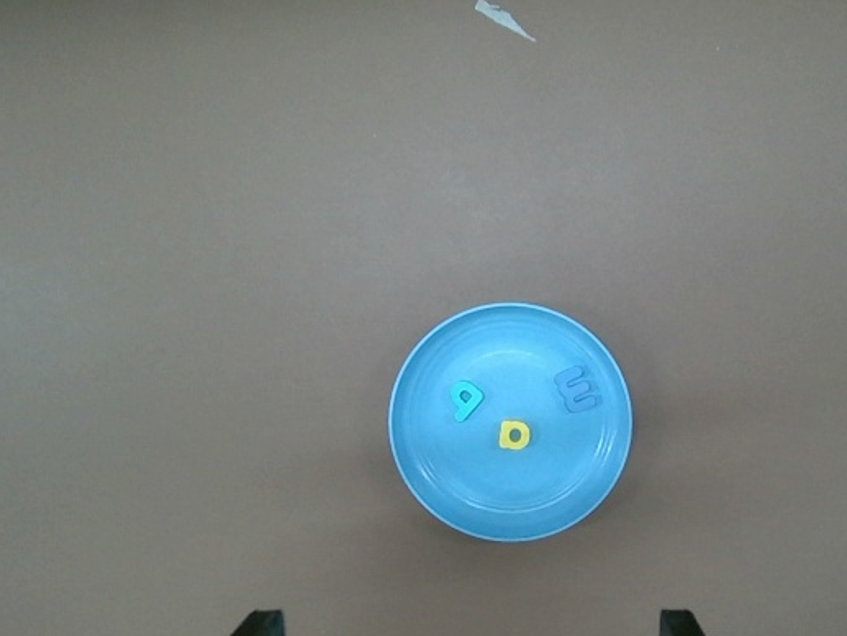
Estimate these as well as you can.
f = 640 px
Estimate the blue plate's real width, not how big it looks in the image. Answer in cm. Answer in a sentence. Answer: The blue plate is approximately 19.7 cm in width.
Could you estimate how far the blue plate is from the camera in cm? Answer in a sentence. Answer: The blue plate appears at a camera distance of 53.2 cm.
